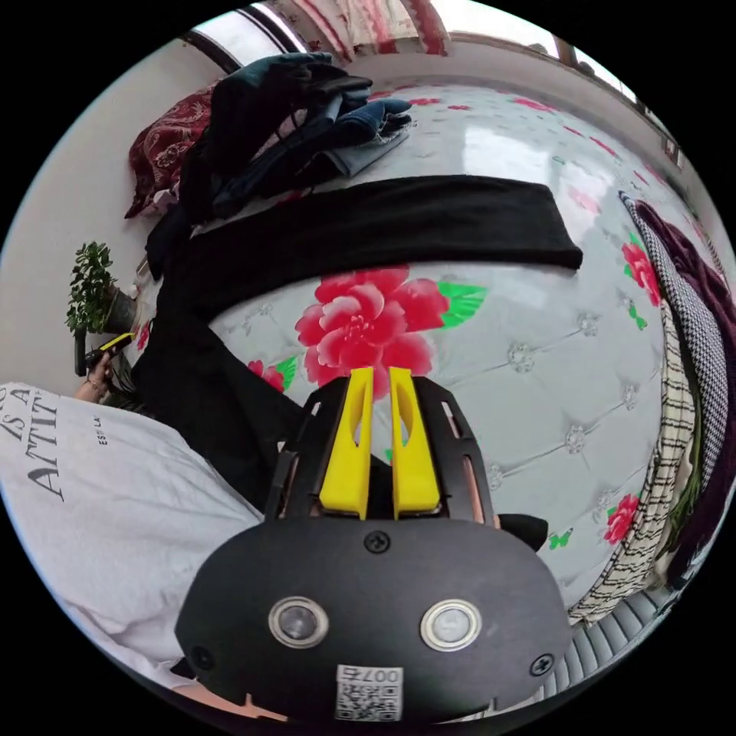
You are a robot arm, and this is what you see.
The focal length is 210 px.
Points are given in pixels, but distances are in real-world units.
- Euclidean point column 405, row 291–point column 231, row 358: 312 mm
- depth diff point column 501, row 214 - point column 559, row 384: 51 mm
- Euclidean point column 559, row 384–point column 372, row 220: 384 mm
- nearer to lens (point column 231, row 358 / point column 405, row 291): point column 405, row 291
- point column 372, row 220 depth estimate: 321 mm
- point column 306, row 275 range from camera: 337 mm
- point column 291, row 284 depth from viewpoint: 350 mm
